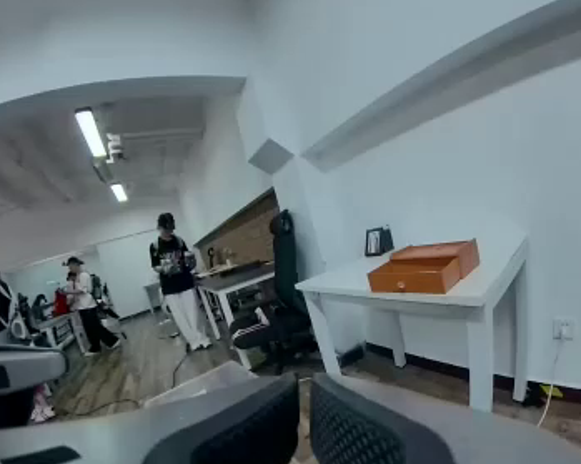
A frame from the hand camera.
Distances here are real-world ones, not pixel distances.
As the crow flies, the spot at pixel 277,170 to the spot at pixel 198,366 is 2.29 meters.
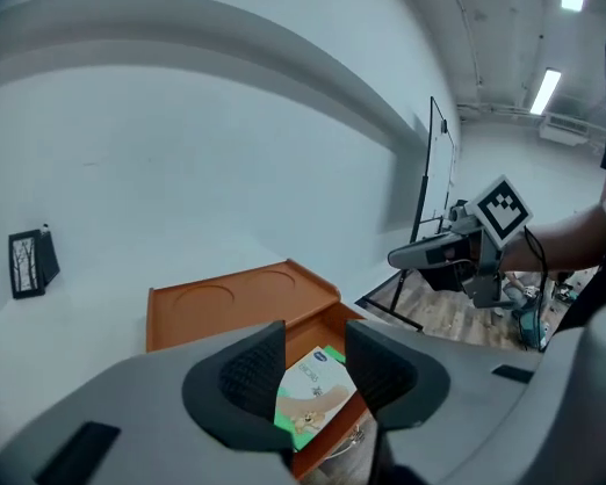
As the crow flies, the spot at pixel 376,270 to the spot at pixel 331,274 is 0.78 meters.
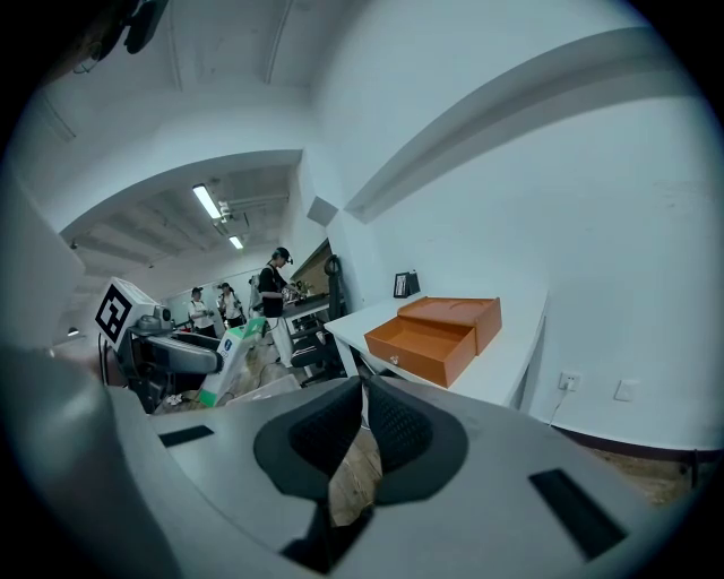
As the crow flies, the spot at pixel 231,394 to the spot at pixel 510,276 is 3.24 meters.
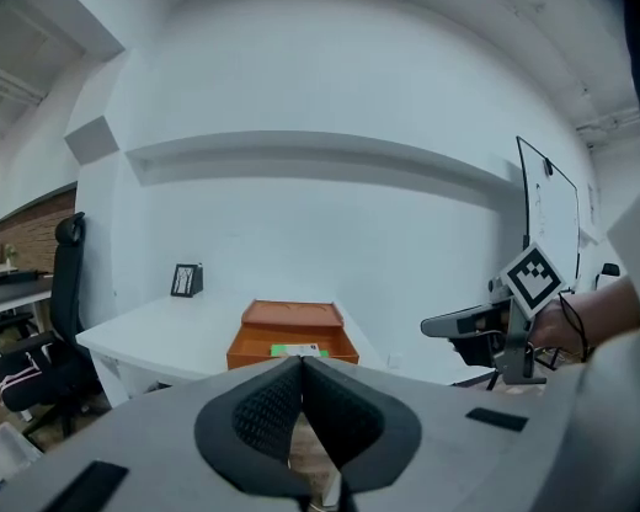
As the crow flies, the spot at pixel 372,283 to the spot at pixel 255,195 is 0.83 meters.
